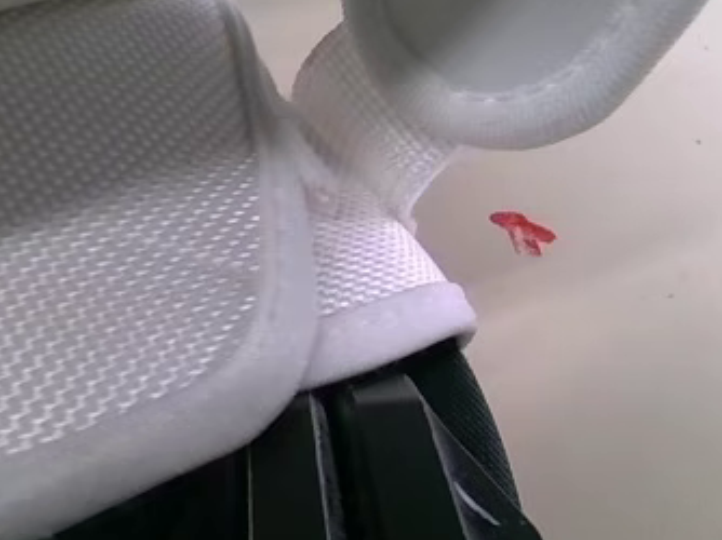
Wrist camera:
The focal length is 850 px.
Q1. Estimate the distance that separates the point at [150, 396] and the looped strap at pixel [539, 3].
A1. About 4.7 cm.

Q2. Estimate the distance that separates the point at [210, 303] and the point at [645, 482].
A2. About 8.3 cm.

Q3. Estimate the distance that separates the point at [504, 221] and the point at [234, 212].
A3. About 9.2 cm.

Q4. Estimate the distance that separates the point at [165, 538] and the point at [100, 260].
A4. About 2.5 cm.

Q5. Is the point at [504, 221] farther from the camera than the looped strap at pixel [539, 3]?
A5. Yes.

